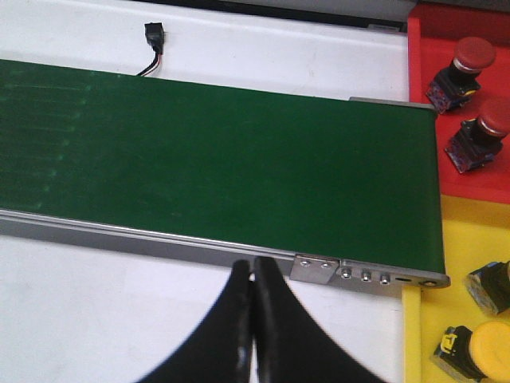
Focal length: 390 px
- To put the yellow button located at [489, 343] dead centre, is aiming the camera a bit more to the right the correct fix?
= yes
- Would you need to add to the yellow tray located at [475, 225]'s x-coordinate to reach the centre's x?
= no
